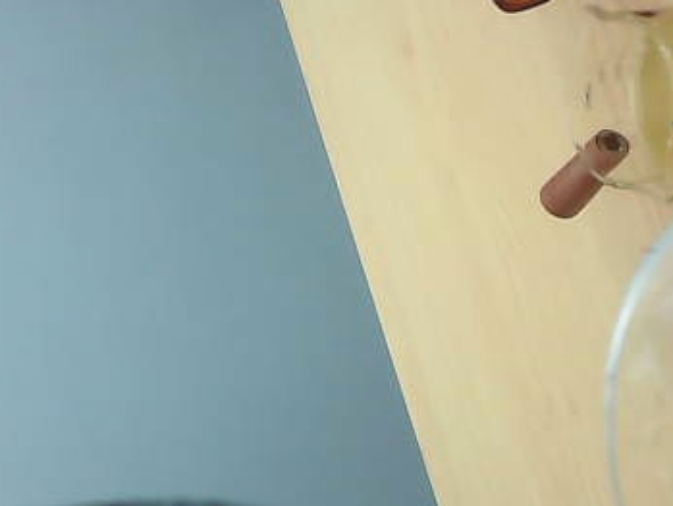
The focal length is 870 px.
Let me know the depth of the point at x=660, y=209. Use m.
0.38 metres
depth of the point at x=201, y=10
Use m.
2.04 metres
If I'm looking through this camera, how far away is the point at x=91, y=315 (m)?
1.67 metres
which one is more distant the point at x=105, y=308 or the point at x=398, y=228
the point at x=105, y=308
I'd like the distance from the camera to the point at x=336, y=64. Use m.
0.71 metres
what is distance of the point at x=10, y=327 to the camera
Use m.
1.61 metres
